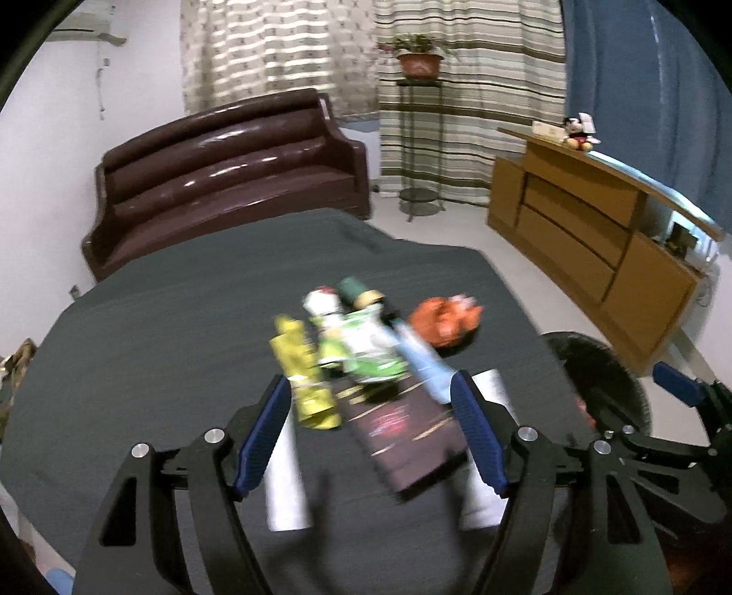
Estimate the real-world distance between the spot at (x=491, y=419) and the spot at (x=287, y=133).
(A) 1370 mm
(B) 2054 mm
(C) 4619 mm
(D) 3081 mm
B
Estimate the real-world distance between the spot at (x=437, y=495) and the spot at (x=391, y=280).
(A) 145 mm
(B) 100 mm
(C) 209 mm
C
Estimate the real-world distance between the spot at (x=328, y=431) and the spot at (x=359, y=413).
(A) 7 mm
(B) 30 mm
(C) 15 mm
(D) 61 mm
B
Which is closer to the camera if you compare the spot at (x=437, y=495) and the spot at (x=331, y=461)?
(A) the spot at (x=331, y=461)
(B) the spot at (x=437, y=495)
B
How do the spot at (x=491, y=419) and the spot at (x=287, y=133) compare, which is closer to the camera?
(A) the spot at (x=491, y=419)
(B) the spot at (x=287, y=133)
A
quick q: the spot at (x=391, y=280) under 200 mm from the cam?
(A) No
(B) Yes
A
